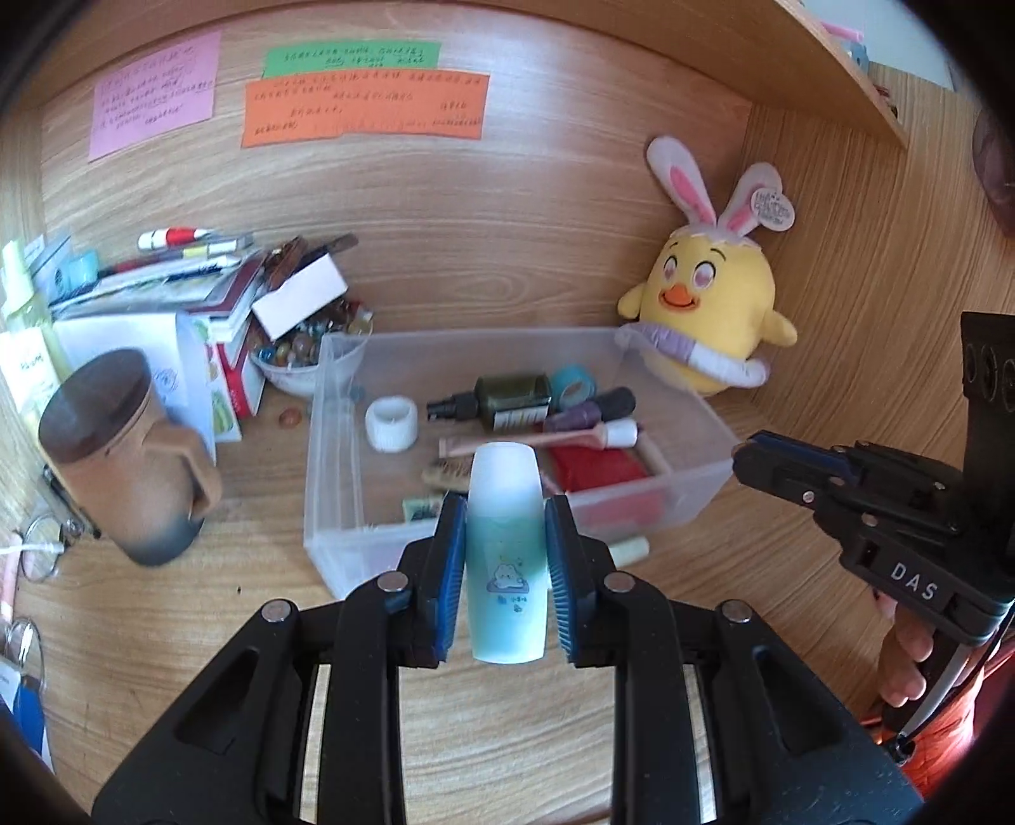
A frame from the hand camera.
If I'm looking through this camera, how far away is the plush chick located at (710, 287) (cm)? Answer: about 31.9 centimetres
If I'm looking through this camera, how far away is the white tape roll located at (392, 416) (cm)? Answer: about 28.2 centimetres
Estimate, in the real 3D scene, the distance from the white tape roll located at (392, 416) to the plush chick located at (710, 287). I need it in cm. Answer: about 30.3 centimetres
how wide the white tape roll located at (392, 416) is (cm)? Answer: about 3.8 centimetres
